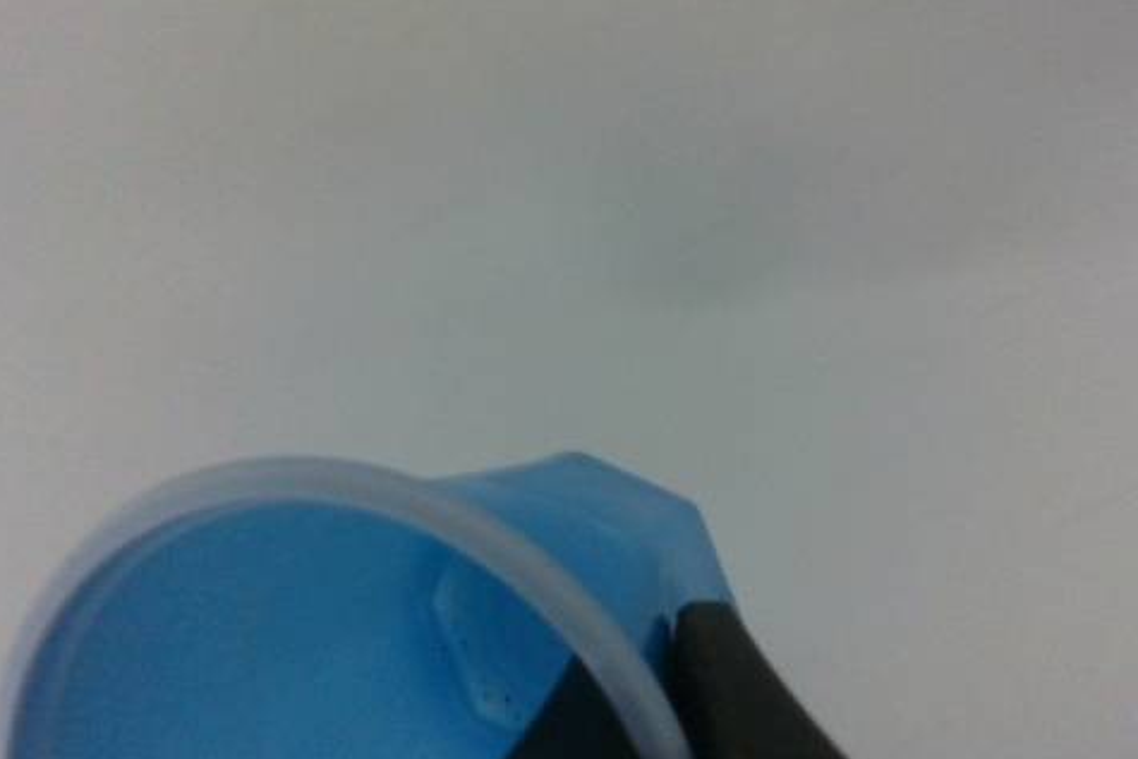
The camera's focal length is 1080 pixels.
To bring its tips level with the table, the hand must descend 13 cm.
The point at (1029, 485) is 0 cm above the table.
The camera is 25 cm above the table.
